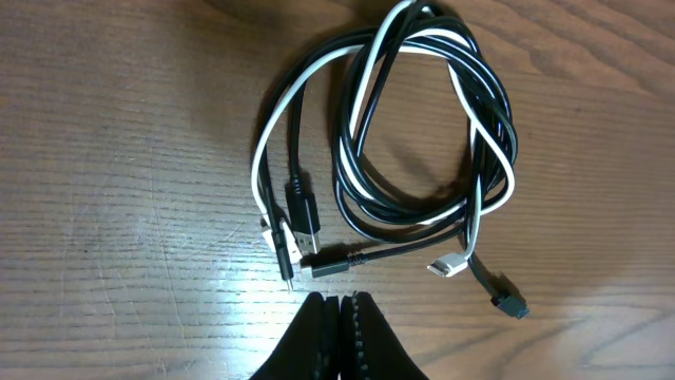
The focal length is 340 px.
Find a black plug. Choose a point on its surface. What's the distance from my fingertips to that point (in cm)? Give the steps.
Where the fingertips would meet: pixel (336, 311), depth ≈ 9.5 cm
Black plug: pixel (303, 212), depth ≈ 17.5 cm
Forward = object depth - fingertip depth = 17.5 - 9.5 = 8.0 cm
Right of the fingertips ≈ -1.8 cm
Down from the fingertips ≈ -2.2 cm
Total distance = √(forward² + right² + down²) = √(8.0² + (-1.8)² + (-2.2)²) = 8.5 cm
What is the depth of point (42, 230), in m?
0.153
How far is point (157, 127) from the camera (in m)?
0.154
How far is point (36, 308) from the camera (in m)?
0.162
